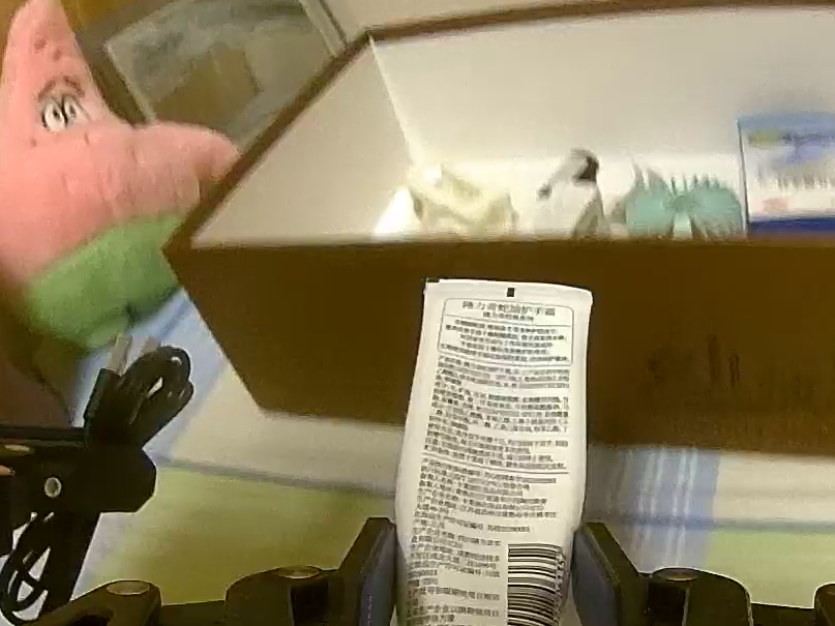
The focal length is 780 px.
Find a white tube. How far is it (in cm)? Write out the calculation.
Position in the image: (489, 481)
Endpoints: (396, 514), (577, 522)
Apparent size = sqrt((577 - 396)^2 + (522 - 514)^2) = 181 px
Actual size ≈ 3.4 cm
Distance = focal length * actual size / apparent size = 780 * 3.4 / 181 = 14.7 cm
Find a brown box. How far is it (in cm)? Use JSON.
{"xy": [824, 346], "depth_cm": 26.1}
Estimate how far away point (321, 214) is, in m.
0.460
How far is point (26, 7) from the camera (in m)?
0.440
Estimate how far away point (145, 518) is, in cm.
38.2
